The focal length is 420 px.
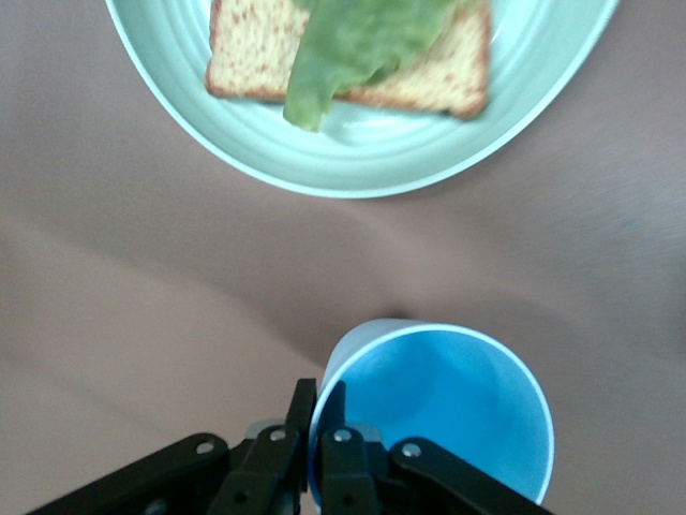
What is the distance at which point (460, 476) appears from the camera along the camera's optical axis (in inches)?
3.92

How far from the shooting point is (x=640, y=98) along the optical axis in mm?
172

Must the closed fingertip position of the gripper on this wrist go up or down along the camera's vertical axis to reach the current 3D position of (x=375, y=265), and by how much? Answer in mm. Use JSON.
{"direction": "up", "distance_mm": 60}

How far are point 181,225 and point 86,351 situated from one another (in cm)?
11.4

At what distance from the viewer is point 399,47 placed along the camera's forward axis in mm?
146

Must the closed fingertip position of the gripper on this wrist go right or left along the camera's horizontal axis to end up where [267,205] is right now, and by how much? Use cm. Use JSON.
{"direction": "left", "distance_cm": 3.0}

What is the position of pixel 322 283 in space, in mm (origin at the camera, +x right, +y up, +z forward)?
(-13, -11, 221)

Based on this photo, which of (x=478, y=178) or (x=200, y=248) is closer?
(x=478, y=178)

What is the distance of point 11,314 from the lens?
26.0cm

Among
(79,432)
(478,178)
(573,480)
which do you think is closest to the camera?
(478,178)

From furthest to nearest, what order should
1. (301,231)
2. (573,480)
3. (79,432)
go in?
1. (79,432)
2. (573,480)
3. (301,231)

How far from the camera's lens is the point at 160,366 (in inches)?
10.07

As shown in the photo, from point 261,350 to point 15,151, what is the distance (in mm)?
171

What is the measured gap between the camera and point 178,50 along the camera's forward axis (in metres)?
0.181

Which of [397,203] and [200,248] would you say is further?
[200,248]

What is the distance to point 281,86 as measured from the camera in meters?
0.170

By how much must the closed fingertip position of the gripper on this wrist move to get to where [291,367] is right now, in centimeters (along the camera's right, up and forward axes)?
(-2.2, 0.1, 7.7)

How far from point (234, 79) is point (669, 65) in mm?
177

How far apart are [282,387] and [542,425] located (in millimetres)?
154

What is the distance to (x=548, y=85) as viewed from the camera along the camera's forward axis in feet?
0.514

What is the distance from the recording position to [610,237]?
192 mm

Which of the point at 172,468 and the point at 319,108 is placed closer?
the point at 172,468

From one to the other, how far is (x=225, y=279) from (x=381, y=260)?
3.41 inches

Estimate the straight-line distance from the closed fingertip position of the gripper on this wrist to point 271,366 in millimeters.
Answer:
86

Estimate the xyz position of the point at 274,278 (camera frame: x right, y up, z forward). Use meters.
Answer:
(-0.039, -0.009, 0.225)

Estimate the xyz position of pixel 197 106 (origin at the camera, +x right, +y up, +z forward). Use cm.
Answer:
(-6.6, 6.9, 18.3)

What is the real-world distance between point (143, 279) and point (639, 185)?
256mm
